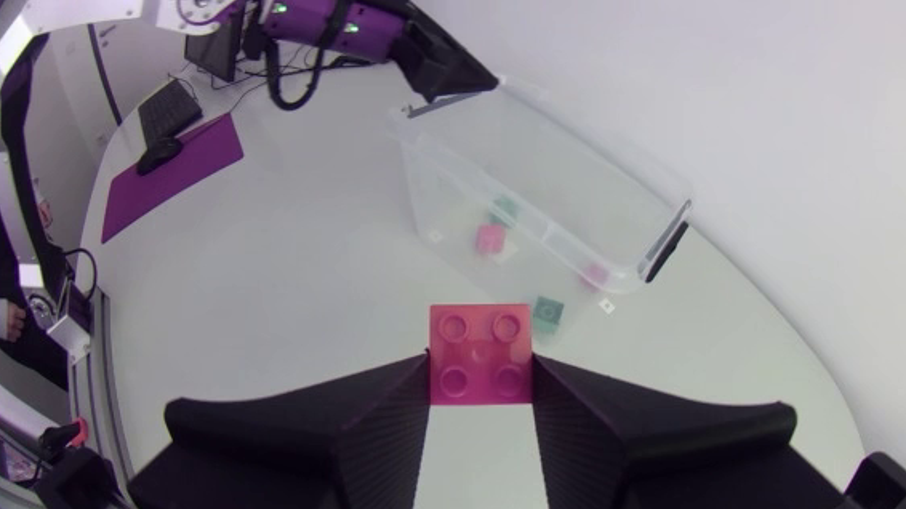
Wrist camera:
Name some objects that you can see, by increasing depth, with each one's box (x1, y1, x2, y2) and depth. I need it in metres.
1. green toy brick: [533, 296, 563, 335]; 0.373 m
2. clear plastic box: [391, 82, 692, 325]; 0.490 m

